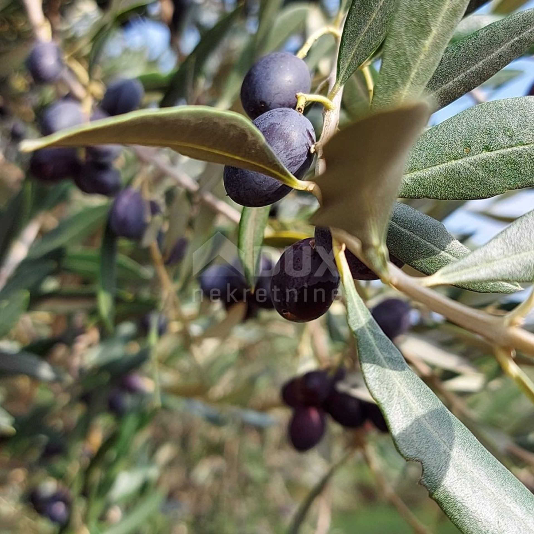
Q1. Is it the purple olive at column 287, row 150 or the spot at pixel column 337, row 142 that's closer to the camera?
A1. The spot at pixel column 337, row 142.

Q2. So how far away from us is the narrow lance-shaped leaf at column 180, row 138 in this picture, in cm? A rough figure will do. Write numbers in words.
A2. Fourteen centimetres.

Q3. Distance, the spot at pixel column 426, row 56 to the purple olive at column 287, row 150, in cm? A rough figure will do. Write numbers in words.
A3. Three centimetres.

Q4. What is the Euclidean distance between the spot at pixel column 258, row 194 and the spot at pixel column 337, row 142, in cm? A rough figure will do. Write numbers in words.
A4. Three centimetres.

Q5. Please report the distance between the lens and the spot at pixel column 258, row 194. Answer in cm. A rough figure will do. Write numbers in words.
A5. Sixteen centimetres.

